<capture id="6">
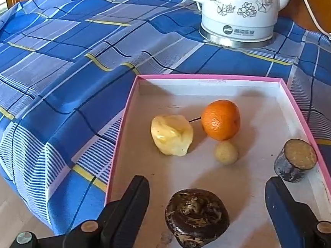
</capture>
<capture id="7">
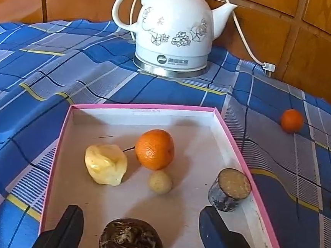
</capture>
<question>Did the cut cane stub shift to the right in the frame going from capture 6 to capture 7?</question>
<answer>No</answer>
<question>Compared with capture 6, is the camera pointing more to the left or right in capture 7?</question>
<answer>Right</answer>
